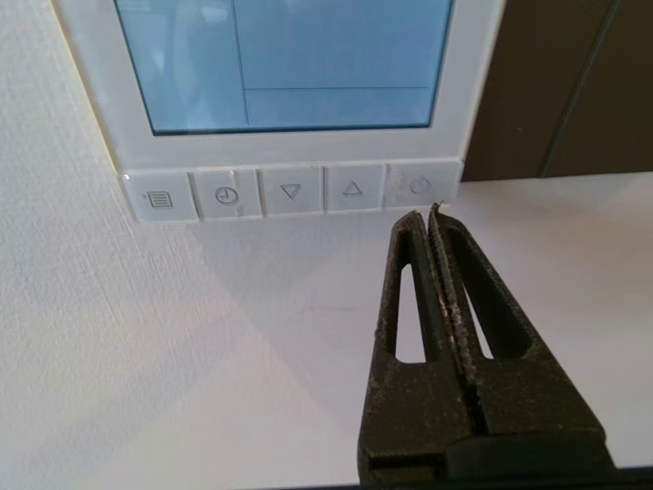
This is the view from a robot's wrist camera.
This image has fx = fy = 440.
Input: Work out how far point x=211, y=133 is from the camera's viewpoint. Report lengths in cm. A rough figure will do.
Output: 10
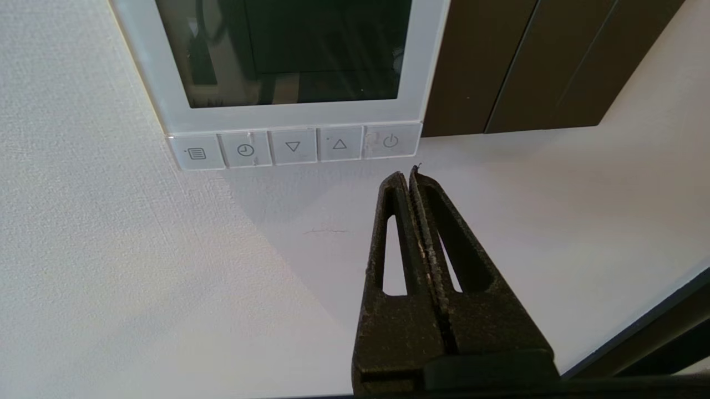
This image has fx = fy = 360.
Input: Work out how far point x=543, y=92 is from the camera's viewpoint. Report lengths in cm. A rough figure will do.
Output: 13
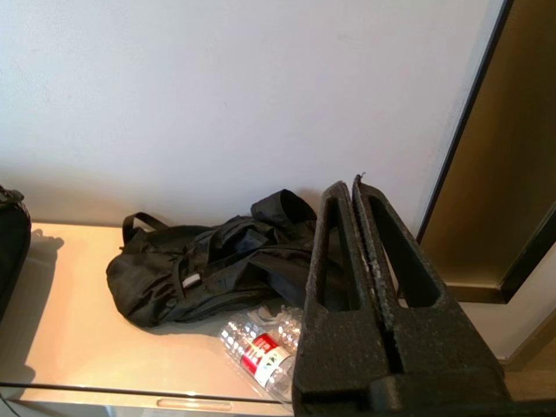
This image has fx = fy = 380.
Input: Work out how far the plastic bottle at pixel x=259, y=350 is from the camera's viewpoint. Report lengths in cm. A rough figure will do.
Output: 59
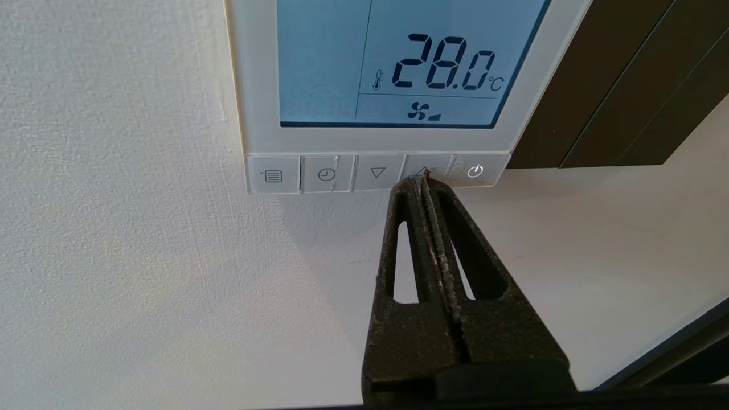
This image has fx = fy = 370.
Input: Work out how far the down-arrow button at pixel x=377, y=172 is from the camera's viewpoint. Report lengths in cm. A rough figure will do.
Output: 11
